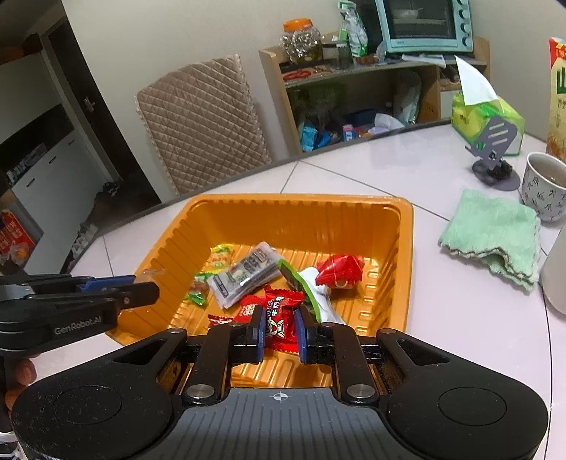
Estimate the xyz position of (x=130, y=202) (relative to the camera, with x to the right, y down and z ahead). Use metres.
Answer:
(-1.445, -0.277, 2.304)

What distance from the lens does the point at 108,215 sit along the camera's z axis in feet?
7.37

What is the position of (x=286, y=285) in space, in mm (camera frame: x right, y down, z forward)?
(4, 60, 295)

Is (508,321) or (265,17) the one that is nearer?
(508,321)

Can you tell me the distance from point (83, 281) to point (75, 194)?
8.815 ft

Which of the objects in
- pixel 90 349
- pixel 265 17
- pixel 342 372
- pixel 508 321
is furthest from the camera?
pixel 265 17

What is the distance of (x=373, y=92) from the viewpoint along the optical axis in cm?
115.6

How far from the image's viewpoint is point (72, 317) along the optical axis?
0.11 meters

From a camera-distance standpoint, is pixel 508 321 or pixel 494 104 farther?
pixel 494 104

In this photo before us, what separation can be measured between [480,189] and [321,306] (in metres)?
0.30

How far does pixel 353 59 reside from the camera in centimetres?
85.8

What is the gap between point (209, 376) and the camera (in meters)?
0.06

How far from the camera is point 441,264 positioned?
261mm

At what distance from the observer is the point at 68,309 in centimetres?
10.8

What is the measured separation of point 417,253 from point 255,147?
2.873 feet

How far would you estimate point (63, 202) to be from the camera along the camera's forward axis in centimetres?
188.7

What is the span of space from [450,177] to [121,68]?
1.30m

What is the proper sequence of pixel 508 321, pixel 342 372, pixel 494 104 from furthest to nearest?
pixel 494 104
pixel 508 321
pixel 342 372

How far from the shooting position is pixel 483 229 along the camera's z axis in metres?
0.24

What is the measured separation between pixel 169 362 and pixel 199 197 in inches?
12.11

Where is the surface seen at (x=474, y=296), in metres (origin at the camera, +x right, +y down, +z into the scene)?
(0.195, 0.064, 0.223)

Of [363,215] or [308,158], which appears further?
[308,158]

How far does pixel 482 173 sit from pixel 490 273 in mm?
200
